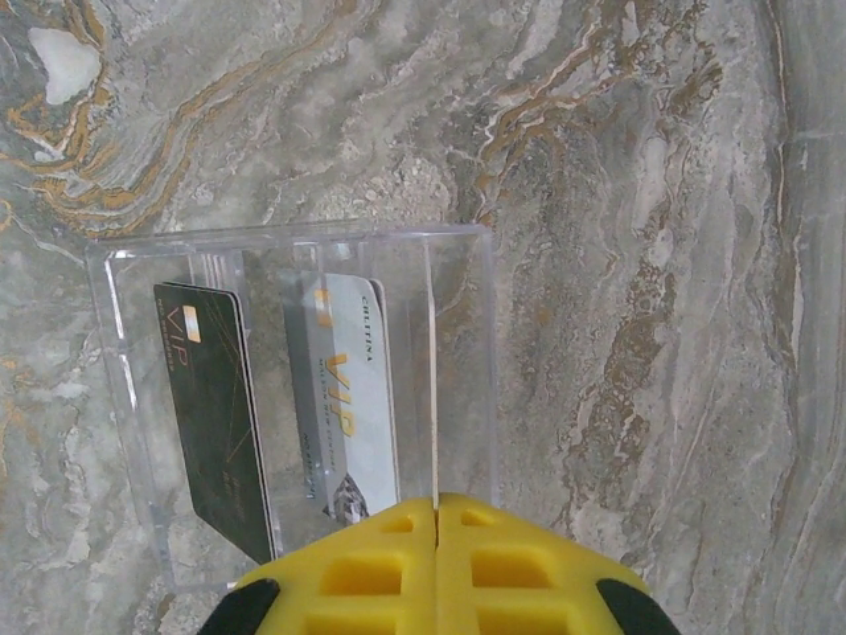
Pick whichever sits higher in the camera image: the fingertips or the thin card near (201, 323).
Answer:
the thin card near (201, 323)
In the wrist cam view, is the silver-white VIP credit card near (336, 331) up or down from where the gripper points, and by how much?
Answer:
0.006 m up
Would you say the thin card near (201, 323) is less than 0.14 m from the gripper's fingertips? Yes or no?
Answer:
yes
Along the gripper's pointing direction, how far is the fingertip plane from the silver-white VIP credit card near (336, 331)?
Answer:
0.062 m
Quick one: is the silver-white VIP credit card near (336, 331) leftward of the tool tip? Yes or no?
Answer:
yes
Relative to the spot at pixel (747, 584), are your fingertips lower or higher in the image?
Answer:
higher
